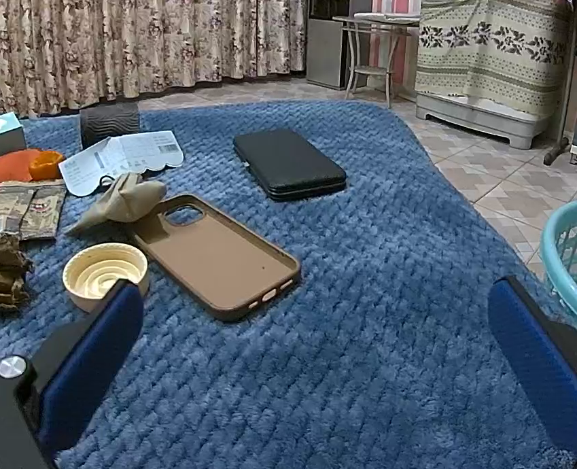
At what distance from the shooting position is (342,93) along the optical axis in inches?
107.24

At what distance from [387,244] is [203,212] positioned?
158mm

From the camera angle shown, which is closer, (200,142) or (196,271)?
(196,271)

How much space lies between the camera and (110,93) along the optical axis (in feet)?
7.797

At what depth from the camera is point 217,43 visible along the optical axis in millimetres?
2684

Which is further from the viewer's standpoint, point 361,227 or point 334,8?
point 334,8

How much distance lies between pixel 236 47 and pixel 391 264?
2864 millimetres

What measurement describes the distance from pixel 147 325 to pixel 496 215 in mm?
1353

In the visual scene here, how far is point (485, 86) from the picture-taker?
187.7 cm

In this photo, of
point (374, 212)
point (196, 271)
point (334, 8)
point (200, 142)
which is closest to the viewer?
point (196, 271)

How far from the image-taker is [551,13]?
147.2 cm

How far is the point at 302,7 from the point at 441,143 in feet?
5.654

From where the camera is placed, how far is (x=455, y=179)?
157.5 cm

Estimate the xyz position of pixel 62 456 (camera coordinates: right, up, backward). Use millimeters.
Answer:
(-111, -115, -165)

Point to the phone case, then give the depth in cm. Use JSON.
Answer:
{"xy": [216, 255], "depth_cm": 31.0}

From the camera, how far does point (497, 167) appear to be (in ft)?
5.516

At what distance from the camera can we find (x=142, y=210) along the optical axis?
0.314m

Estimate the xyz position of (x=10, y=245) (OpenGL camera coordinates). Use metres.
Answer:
(-0.189, -0.016, -0.241)
